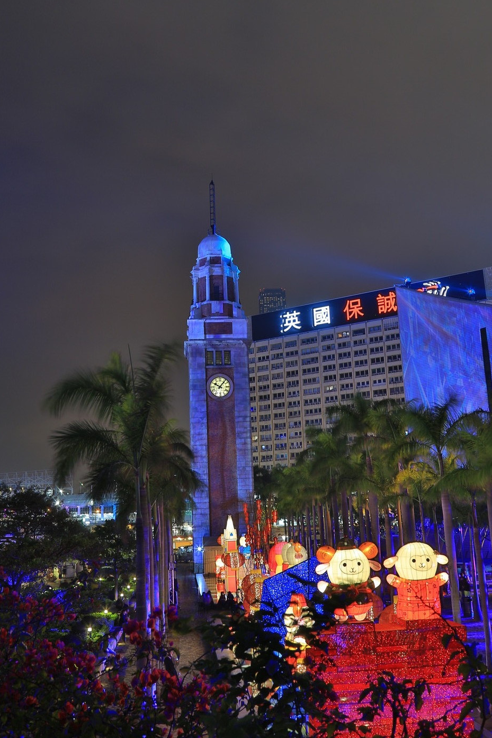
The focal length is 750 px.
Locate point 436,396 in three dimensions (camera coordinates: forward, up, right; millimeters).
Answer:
(51389, -1836, 12886)

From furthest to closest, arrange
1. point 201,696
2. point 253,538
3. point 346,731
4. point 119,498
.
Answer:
point 253,538, point 119,498, point 346,731, point 201,696

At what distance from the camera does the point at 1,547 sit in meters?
25.0

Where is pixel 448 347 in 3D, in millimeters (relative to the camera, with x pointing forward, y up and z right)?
(50785, 1487, 13632)

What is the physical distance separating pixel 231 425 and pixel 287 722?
59456 mm

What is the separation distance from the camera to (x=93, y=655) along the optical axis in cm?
703

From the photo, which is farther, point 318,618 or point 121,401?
point 121,401

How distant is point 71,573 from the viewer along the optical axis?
163ft

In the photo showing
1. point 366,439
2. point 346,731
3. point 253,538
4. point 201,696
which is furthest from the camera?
point 253,538

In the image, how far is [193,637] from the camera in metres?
30.6

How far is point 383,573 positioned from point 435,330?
70.1 ft

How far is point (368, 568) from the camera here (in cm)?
1735

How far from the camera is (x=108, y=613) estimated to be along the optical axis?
33.6 m

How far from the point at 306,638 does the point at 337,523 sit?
4493 cm

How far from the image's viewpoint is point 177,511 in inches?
1622

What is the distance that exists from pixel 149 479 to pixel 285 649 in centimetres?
2154

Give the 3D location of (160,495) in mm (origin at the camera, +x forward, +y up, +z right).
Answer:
(30240, -5057, -3411)

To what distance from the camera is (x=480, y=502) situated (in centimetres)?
4119

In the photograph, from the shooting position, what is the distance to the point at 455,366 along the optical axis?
50266mm

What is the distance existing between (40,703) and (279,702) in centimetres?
218

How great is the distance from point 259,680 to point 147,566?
1543 cm

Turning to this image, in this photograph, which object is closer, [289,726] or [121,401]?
[289,726]

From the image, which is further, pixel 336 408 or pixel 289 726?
pixel 336 408
